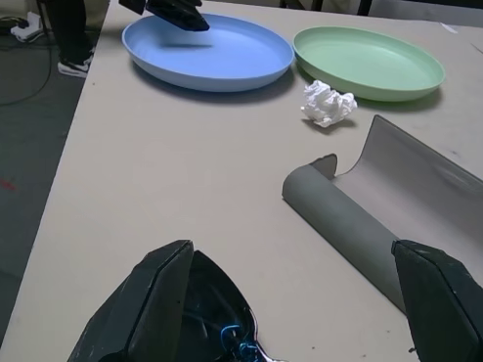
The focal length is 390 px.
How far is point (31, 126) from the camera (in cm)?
156.4
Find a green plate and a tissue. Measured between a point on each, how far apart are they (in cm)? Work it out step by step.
Green plate: pixel (366, 64), depth ≈ 49.3 cm
Tissue: pixel (327, 108), depth ≈ 36.1 cm
Difference in the image plane ≈ 12.1 cm
Depth difference = 49.3 - 36.1 = 13.2 cm
Total distance = √(difference in the image plane² + depth difference²) = √(12.1² + 13.2²) = 17.9 cm
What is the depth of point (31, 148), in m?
1.465
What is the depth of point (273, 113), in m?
0.380
